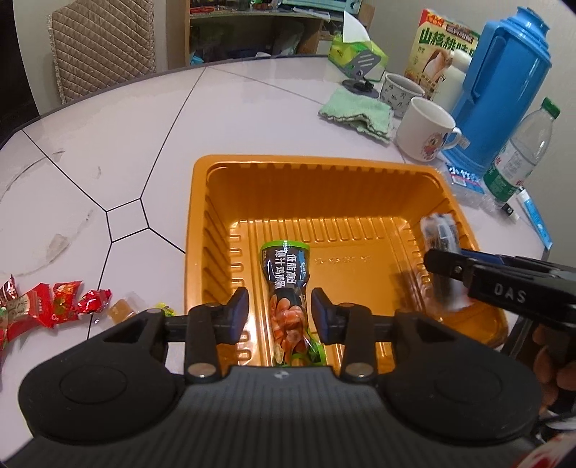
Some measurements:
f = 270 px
Input: Quick one: depth of the orange plastic tray at x=310, y=160?
A. 0.586 m
B. 0.250 m
C. 0.383 m
Output: B
Input: how far is the orange plastic tray at x=310, y=160 from the green-and-black sausage packet at x=288, y=281 in real life
A. 0.114 m
B. 0.067 m
Output: A
Input: Estimate the distance between the camera and the spot at x=163, y=133.
A. 0.166 m
B. 0.079 m
C. 0.038 m
D. 0.349 m
Output: D
